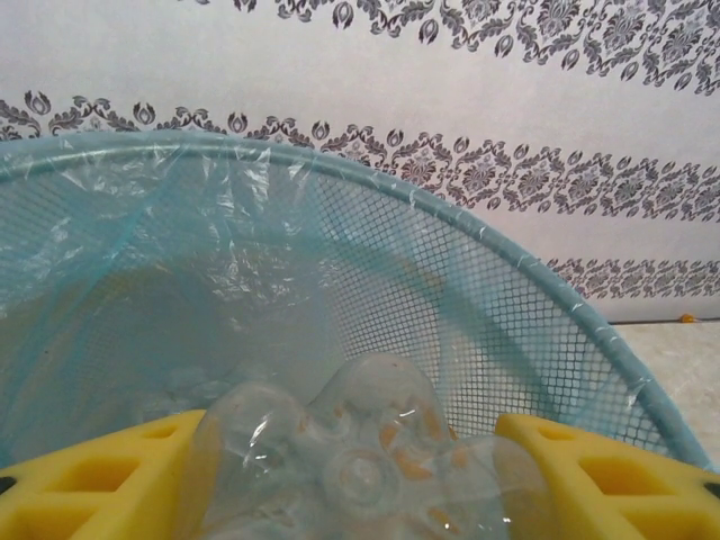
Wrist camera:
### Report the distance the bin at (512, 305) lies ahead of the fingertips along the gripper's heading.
8.8 centimeters.

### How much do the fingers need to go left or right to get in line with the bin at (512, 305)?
6.4 centimeters right.

